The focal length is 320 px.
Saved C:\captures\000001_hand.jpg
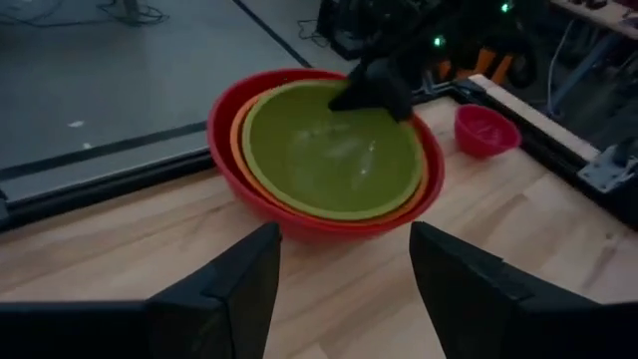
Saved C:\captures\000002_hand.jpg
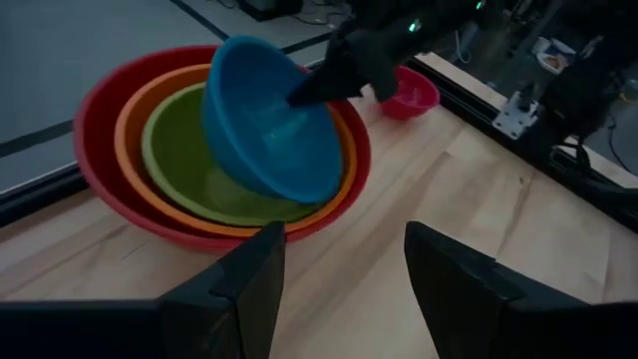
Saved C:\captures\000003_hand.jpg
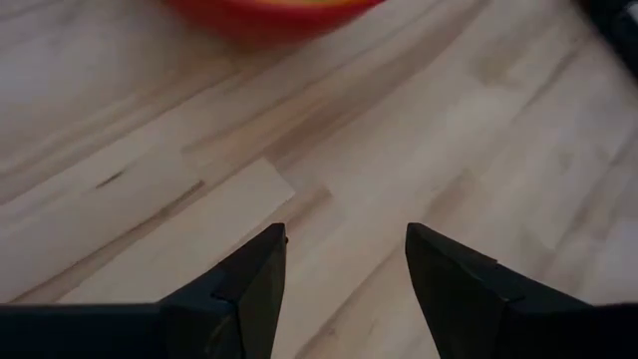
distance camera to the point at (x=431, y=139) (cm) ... 33.2
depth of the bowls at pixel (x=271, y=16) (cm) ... 19.8
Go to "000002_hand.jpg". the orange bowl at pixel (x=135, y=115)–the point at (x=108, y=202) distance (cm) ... 10.9
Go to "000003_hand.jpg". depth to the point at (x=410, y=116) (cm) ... 33.0
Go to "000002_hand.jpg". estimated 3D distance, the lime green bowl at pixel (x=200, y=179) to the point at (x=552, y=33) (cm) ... 348.5
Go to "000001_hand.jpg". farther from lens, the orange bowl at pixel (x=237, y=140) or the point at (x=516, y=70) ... point at (x=516, y=70)
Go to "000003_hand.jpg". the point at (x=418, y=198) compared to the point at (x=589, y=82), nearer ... point at (x=418, y=198)
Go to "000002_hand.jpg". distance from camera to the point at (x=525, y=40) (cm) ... 290.6
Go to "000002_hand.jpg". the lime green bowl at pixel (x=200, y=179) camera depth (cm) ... 34.2
